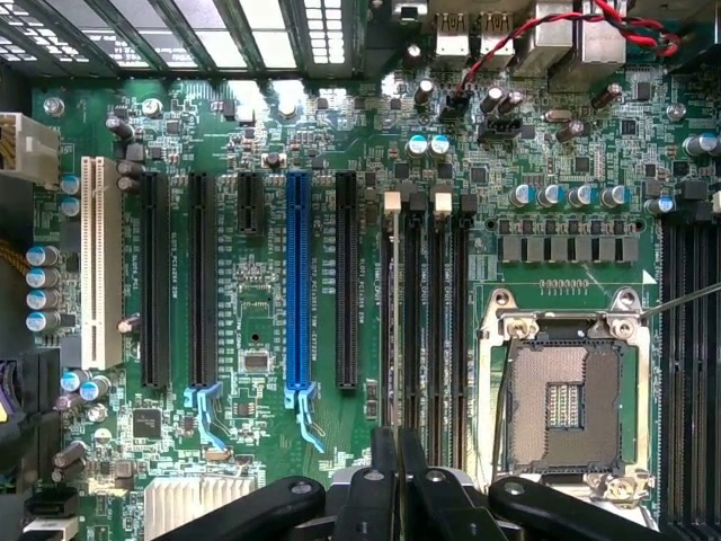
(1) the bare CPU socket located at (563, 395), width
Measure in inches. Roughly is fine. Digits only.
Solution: 2
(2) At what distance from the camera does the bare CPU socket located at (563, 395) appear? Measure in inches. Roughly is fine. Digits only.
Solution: 8
